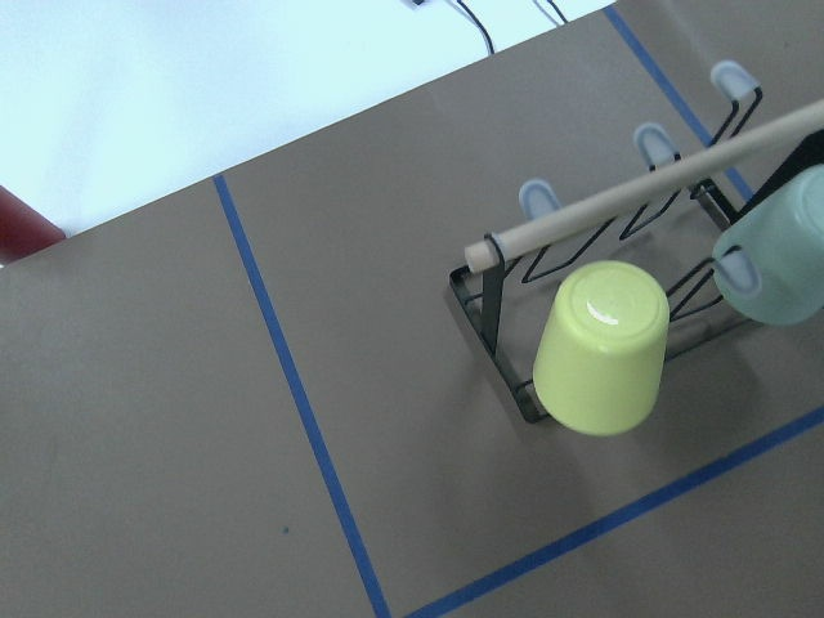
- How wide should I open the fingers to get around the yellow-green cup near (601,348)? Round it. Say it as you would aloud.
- three inches
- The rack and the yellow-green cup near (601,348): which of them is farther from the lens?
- the rack
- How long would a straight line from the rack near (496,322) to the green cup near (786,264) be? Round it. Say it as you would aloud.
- seven inches
